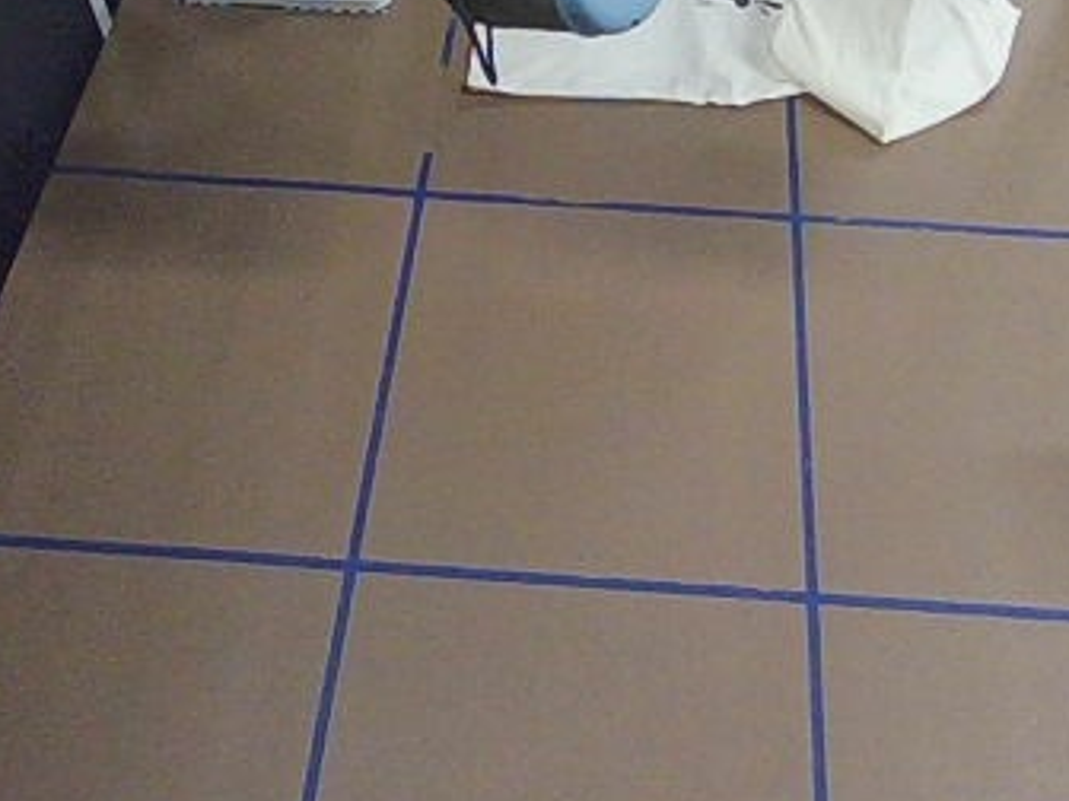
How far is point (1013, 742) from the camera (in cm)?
93.9
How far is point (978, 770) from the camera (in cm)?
92.7
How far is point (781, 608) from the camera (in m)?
1.001
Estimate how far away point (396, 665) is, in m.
0.975
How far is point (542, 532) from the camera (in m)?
1.036
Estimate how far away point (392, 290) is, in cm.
118.4
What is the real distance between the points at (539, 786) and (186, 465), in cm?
42.4
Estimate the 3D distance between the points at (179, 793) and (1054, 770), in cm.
68.7
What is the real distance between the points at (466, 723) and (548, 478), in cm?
21.9
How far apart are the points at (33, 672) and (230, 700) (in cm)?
16.7
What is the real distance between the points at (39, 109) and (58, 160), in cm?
8.9
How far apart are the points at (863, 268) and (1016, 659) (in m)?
0.395
